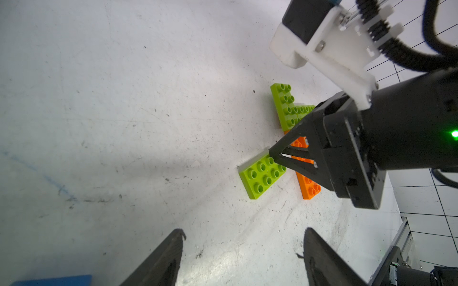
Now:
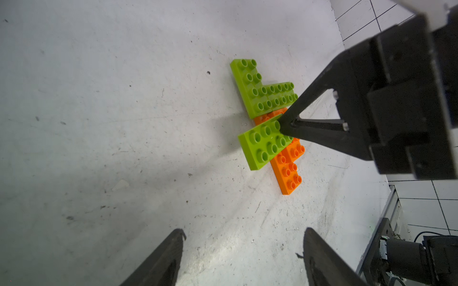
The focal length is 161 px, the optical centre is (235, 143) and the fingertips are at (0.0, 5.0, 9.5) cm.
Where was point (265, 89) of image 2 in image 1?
[297, 109]
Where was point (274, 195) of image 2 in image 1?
[296, 198]
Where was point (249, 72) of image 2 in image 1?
[285, 94]
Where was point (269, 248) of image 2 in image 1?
[291, 241]
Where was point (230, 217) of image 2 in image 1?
[263, 206]
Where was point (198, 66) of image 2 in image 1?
[247, 86]
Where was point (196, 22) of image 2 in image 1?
[248, 53]
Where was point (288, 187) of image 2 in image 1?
[309, 193]
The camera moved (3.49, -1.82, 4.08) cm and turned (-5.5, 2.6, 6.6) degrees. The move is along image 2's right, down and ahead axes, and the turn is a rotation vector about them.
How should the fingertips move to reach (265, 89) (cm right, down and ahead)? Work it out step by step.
Match in image 1: (297, 109)
Lens distortion: small
With the camera's turn undone = (297, 109) rotated by (5.5, -2.6, -6.6) degrees = (285, 87)
Parallax in x = 285 - 265 = 20 px
Pixels from centre = 285 - 235 = 50 px
Depth = (focal length * move right - pixels from centre * move ahead) / parallax = (161 * 3.49 - 50 * 4.08) / 20 = (561.89 - 204) / 20 = 357.89 / 20 = 17.9 cm
Right of the camera: about 3.4 cm
Down from the camera: about -5.6 cm
Offset = (right, down, depth) - fingertips = (3.4, -5.6, 17.9) - (0.0, 5.0, 9.5) = (3.4, -10.6, 8.4) cm
Between the fingers? no
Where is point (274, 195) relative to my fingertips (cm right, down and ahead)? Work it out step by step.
Match in image 1: (296, 198)
Lens distortion: small
With the camera's turn undone = (296, 198) rotated by (5.5, -2.6, -6.6) degrees = (291, 174)
Parallax in y = 174 - 195 = -21 px
Pixels from centre = 174 - 143 = 31 px
Depth = (focal length * move down - pixels from centre * move ahead) / parallax = (161 * (-1.82) - 31 * 4.08) / (-21) = (-293.02 - 126.48) / (-21) = -419.5 / (-21) = 20.0 cm
Right of the camera: about 4.8 cm
Down from the camera: about 6.1 cm
Offset = (right, down, depth) - fingertips = (4.8, 6.1, 20.0) - (0.0, 5.0, 9.5) = (4.8, 1.1, 10.5) cm
Between the fingers? no
